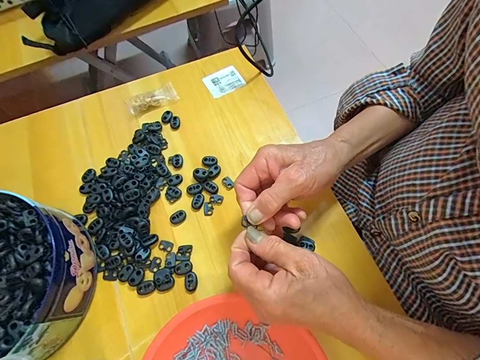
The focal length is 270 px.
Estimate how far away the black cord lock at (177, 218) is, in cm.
34.9
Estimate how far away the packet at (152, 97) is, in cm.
42.6
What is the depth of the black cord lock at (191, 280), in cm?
31.6
